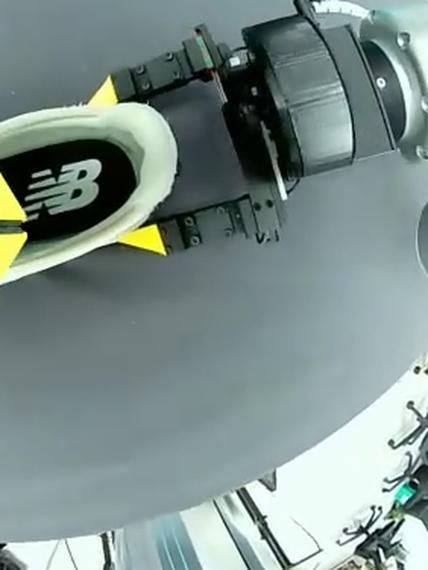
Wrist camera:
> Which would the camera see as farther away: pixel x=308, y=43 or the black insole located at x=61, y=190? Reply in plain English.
Comparing pixel x=308, y=43 with the black insole located at x=61, y=190, the object at greater depth is the black insole located at x=61, y=190.
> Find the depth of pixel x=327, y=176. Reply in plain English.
Pixel x=327, y=176 is at a depth of 29.5 centimeters.
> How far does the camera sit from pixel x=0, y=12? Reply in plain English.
The camera sees pixel x=0, y=12 at a depth of 14.0 centimeters.
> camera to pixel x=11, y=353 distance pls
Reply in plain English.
In this image, the depth of pixel x=11, y=353 is roughly 22.0 centimeters.
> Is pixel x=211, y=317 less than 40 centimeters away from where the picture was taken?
yes
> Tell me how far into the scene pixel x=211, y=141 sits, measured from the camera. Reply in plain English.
The camera sees pixel x=211, y=141 at a depth of 24.0 centimeters.
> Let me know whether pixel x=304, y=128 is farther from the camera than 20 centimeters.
no
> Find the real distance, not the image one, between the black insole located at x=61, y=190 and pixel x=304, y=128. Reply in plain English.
The segment joining the black insole located at x=61, y=190 and pixel x=304, y=128 has a length of 14.5 centimeters.
